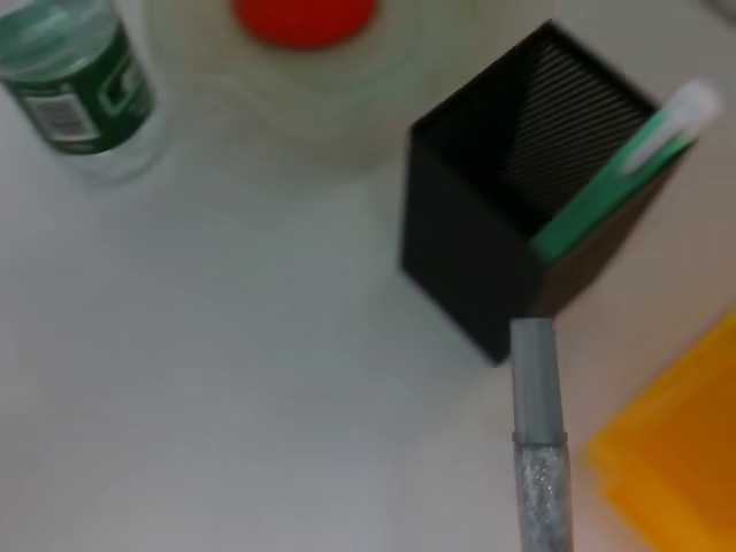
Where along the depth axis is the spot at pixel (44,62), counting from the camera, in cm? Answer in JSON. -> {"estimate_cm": 28.5}
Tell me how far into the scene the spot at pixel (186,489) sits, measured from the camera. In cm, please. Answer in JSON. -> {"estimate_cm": 30.0}
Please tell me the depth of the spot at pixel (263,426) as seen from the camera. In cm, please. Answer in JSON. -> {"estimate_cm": 31.1}
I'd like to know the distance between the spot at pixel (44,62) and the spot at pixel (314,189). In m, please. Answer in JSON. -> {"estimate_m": 0.134}
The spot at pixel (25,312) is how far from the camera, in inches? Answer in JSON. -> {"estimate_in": 13.2}
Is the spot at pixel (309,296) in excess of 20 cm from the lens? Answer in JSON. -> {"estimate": true}
